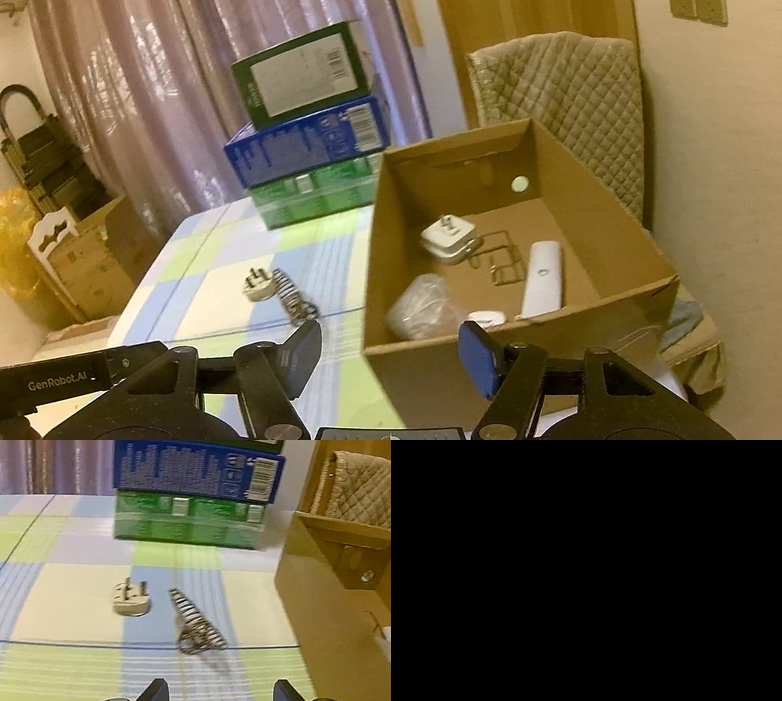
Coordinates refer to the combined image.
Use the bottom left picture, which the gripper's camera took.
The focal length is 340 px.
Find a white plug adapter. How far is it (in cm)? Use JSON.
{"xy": [132, 598], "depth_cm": 43.6}
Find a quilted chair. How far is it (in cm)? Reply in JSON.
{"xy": [381, 496], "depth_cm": 78.4}
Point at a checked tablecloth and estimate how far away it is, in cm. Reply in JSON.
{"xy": [4, 605], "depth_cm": 40.0}
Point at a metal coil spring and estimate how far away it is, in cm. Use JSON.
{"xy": [197, 626], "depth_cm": 39.0}
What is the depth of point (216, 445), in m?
0.50
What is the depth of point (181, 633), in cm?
42.0
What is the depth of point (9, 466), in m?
1.27
